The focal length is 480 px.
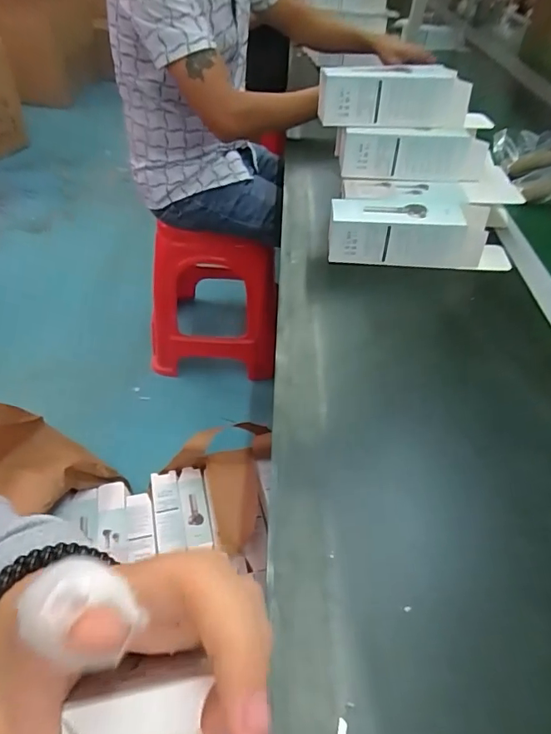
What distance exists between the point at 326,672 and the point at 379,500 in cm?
12.7

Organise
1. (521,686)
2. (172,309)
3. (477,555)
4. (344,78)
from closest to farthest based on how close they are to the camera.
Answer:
(521,686)
(477,555)
(344,78)
(172,309)

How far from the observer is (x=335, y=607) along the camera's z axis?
1.040 ft

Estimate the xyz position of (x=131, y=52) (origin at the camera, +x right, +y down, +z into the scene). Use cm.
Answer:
(-28.3, -61.8, 93.0)

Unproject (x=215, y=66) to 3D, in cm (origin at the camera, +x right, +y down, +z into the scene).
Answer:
(-10.6, -52.8, 83.2)

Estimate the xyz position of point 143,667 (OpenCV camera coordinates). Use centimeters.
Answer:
(-4.5, 10.1, 16.3)

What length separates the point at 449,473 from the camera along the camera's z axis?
38.8 centimetres

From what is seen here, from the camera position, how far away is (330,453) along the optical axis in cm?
40.8

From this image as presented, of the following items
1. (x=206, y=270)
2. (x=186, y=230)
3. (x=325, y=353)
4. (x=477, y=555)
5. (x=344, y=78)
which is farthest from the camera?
(x=206, y=270)

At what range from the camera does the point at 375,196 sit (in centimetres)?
63.2

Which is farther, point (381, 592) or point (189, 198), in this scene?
point (189, 198)

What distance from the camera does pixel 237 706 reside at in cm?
11.2

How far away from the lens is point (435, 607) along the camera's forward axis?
1.043 ft

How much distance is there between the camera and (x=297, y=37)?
130.0 cm

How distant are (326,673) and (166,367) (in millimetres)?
1223

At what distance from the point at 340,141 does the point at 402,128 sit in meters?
0.083

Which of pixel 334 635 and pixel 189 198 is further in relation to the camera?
pixel 189 198

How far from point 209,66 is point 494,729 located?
3.156ft

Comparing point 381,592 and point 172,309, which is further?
point 172,309

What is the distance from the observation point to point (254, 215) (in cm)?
109.0

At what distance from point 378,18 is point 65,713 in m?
1.613

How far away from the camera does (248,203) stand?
43.24 inches

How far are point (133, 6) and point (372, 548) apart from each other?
0.975 m
